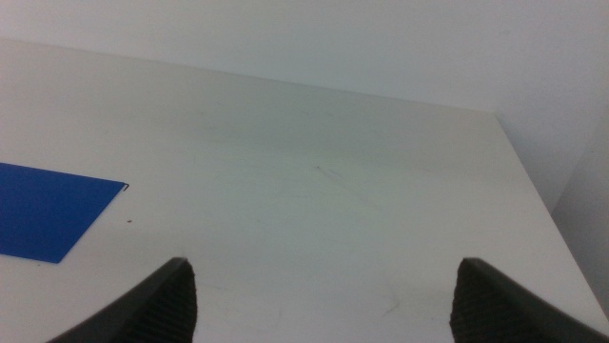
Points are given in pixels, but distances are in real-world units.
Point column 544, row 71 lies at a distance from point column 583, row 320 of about 402 millimeters.
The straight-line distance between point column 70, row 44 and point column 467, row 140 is 578 millimeters.
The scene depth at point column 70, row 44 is 642 millimeters.
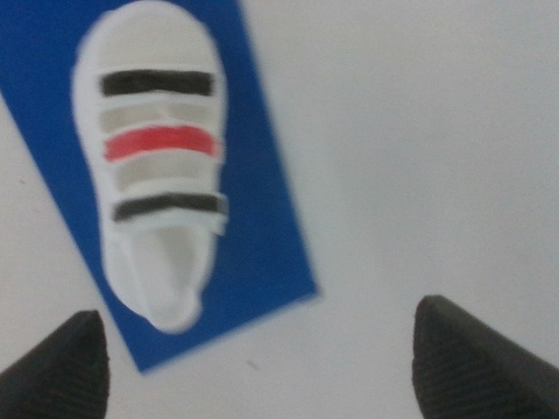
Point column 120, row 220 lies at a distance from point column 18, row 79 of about 68 millimeters.
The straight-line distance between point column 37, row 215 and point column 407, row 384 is 233 millimeters.
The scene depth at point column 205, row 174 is 207 millimeters.
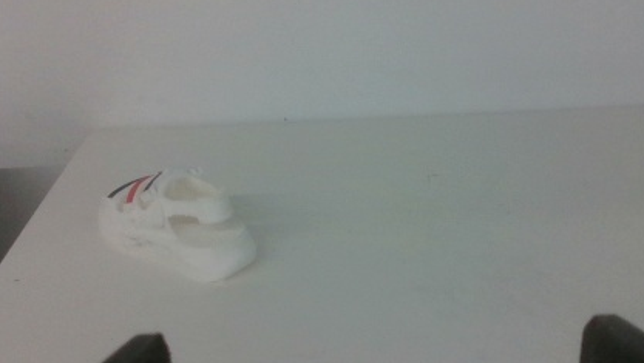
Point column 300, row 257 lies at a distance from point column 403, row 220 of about 79 millimeters.
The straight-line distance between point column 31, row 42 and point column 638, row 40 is 533 millimeters.
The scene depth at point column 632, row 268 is 401 millimeters.
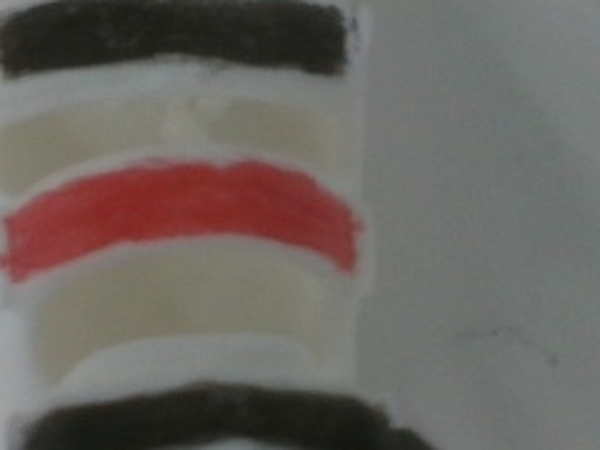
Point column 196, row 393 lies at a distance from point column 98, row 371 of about 11 millimeters.
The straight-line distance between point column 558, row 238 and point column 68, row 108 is 78 millimeters.
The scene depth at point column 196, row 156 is 122 millimeters.
